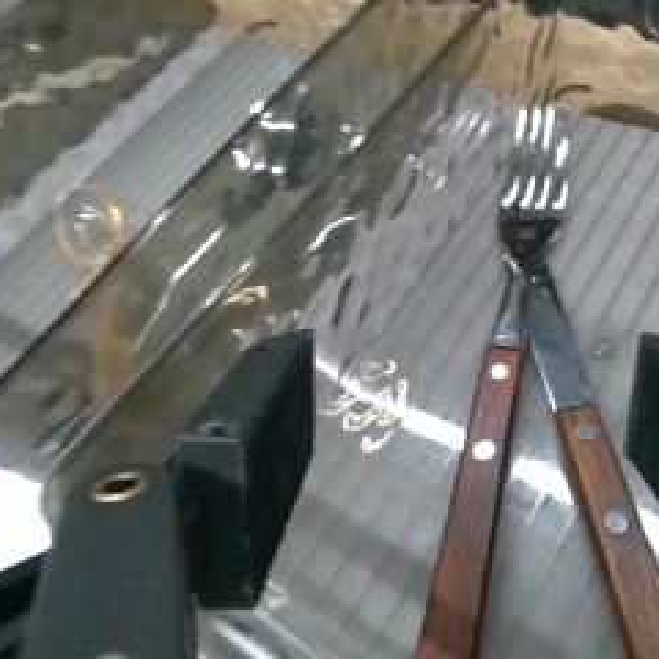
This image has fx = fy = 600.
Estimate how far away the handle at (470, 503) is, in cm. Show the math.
Real span ≈ 1.4 cm
Edges: (450, 499), (498, 510)
Span in the image = sqrt((498 - 450)^2 + (510 - 499)^2) = 49 px
Distance from the camera = focal length * real span / span in the image = 600 * 1.4 / 49 = 17.1 cm
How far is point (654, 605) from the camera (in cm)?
15.2
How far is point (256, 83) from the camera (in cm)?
32.0
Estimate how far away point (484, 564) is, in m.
0.163
